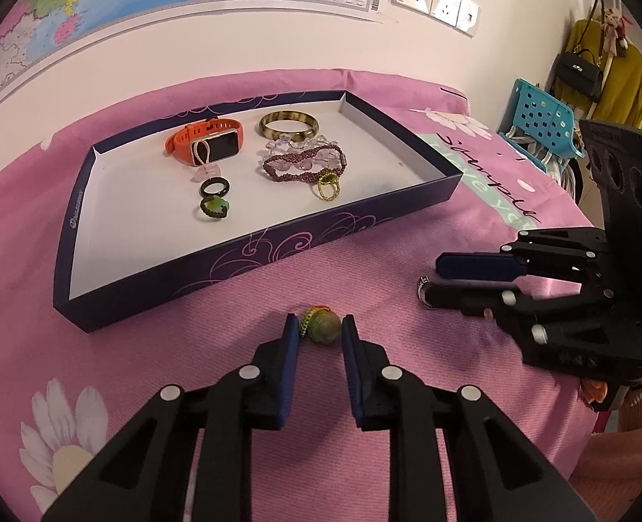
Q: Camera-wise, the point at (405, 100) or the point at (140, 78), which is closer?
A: point at (140, 78)
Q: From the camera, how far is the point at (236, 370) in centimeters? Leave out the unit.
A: 7.9
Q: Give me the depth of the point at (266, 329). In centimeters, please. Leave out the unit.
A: 12.5
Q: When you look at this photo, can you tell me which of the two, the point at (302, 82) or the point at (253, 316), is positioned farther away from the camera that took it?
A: point at (302, 82)
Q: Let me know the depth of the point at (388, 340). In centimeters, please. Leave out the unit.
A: 13.0
